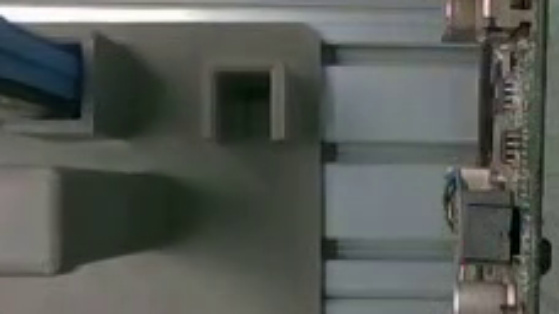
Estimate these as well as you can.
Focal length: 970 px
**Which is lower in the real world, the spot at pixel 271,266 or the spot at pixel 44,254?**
The spot at pixel 271,266 is lower.

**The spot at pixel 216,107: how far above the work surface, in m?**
Its height is 0.042 m.

